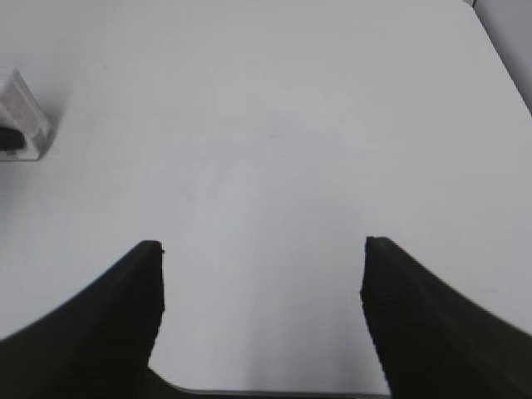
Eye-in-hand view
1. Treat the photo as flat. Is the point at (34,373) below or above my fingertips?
below
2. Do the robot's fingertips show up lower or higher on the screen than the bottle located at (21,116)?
lower
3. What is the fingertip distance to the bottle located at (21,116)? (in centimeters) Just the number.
40.8
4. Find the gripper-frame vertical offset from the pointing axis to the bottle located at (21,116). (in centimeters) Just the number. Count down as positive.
3.9
